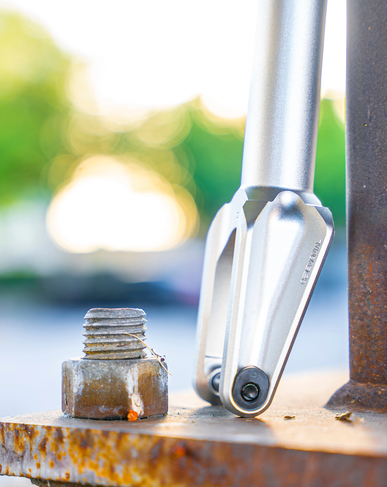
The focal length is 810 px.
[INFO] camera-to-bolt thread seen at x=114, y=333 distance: 306 mm.
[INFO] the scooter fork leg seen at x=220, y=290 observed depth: 340 mm.
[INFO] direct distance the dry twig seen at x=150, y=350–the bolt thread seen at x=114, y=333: 17 mm.
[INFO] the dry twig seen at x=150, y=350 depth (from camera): 314 mm.
